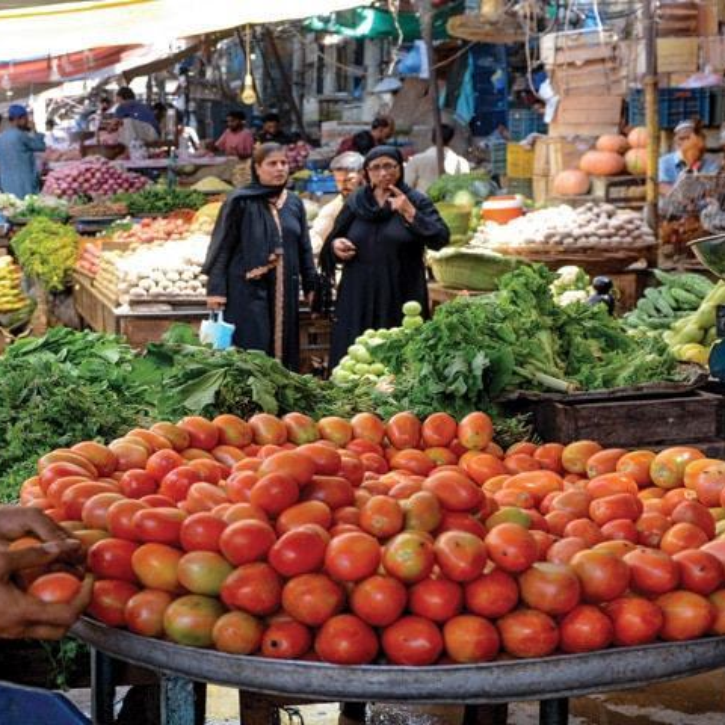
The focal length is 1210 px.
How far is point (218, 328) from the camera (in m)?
6.312
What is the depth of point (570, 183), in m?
11.555
